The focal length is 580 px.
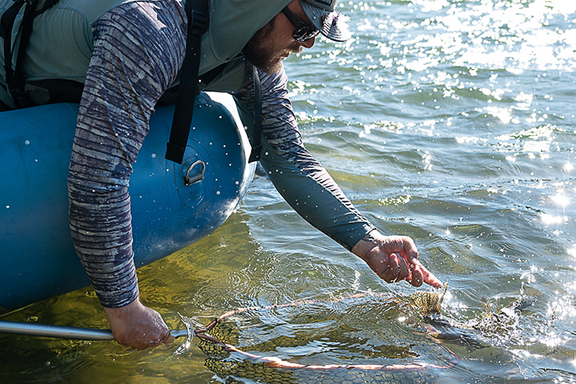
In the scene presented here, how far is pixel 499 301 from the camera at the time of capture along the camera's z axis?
3.08m

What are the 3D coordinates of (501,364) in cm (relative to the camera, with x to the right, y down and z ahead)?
(95, 77, 256)

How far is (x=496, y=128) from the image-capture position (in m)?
5.62

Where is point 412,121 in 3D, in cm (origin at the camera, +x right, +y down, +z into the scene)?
(128, -73, 591)

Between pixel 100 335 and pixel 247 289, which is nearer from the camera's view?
pixel 100 335

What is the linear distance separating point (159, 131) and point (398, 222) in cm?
193

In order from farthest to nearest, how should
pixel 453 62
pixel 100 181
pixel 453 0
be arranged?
pixel 453 0
pixel 453 62
pixel 100 181

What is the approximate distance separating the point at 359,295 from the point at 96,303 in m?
1.39

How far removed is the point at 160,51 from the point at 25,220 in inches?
35.0

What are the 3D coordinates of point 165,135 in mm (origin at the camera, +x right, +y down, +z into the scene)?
(-569, -264, 2678)

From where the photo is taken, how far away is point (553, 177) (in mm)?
4570

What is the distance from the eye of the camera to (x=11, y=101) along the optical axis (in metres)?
2.58

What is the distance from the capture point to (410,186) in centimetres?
452

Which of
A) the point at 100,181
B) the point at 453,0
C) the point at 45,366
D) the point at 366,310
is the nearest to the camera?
the point at 100,181

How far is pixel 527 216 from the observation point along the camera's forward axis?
3990 mm

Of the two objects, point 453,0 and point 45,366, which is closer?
point 45,366

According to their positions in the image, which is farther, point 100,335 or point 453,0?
point 453,0

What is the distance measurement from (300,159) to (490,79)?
16.0 ft

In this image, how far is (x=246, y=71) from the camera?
109 inches

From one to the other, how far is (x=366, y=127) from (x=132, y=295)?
399 cm

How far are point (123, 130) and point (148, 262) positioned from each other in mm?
985

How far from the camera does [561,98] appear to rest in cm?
627

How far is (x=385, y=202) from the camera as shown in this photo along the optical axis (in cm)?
426
